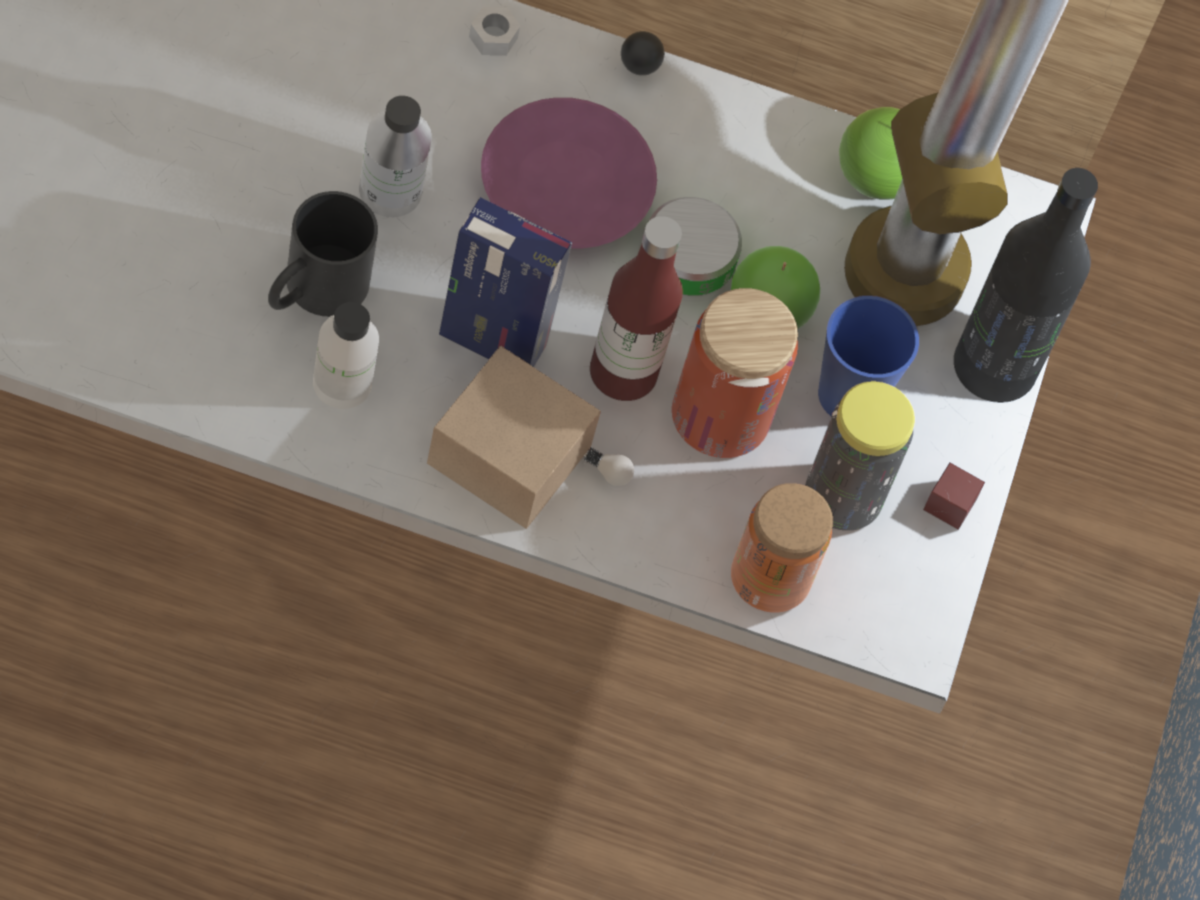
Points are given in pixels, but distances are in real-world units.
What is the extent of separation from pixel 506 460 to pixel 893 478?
32.3cm

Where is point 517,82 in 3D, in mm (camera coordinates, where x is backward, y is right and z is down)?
(-3347, -74, -329)

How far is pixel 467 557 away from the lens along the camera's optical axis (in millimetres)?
3829

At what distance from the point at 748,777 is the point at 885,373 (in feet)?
2.199

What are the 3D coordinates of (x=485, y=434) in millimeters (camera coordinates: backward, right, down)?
(-3100, -95, -13)

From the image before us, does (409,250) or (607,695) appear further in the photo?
(607,695)

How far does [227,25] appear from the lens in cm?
333.4

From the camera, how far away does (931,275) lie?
324.9 cm

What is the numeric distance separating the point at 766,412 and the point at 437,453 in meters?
0.278

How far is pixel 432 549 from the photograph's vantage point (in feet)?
12.558

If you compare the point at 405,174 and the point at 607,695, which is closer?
the point at 405,174

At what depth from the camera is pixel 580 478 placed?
3.168 metres

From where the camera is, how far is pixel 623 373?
316.7 centimetres

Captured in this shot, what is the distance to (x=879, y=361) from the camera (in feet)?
10.580

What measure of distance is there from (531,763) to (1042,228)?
0.935 meters

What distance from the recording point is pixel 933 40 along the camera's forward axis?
143.83 inches

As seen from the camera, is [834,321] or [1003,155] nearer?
[834,321]

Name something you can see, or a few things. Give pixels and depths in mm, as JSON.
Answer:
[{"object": "plate", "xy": [570, 170], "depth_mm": 3306}, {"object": "bottle", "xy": [395, 158], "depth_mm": 3183}]
